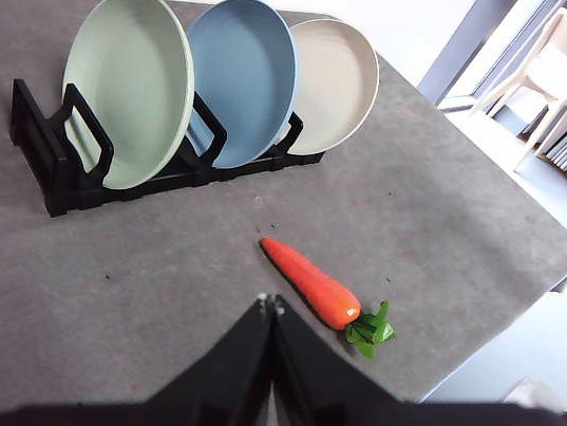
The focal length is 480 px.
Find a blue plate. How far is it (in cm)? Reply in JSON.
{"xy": [240, 39], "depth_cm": 59.8}
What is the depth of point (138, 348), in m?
0.426
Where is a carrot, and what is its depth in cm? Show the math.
Location: (334, 302)
Edges: (265, 237), (389, 339)
Size in pixels = √((389 - 265)² + (339 - 237)²) = 161 px
Real size ≈ 17.9 cm
Depth = focal length · real size / size in pixels = 480 · 17.9 / 161 = 53.4 cm
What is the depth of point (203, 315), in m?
0.473
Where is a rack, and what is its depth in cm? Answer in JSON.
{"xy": [71, 187], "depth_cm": 48.8}
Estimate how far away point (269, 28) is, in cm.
55.8
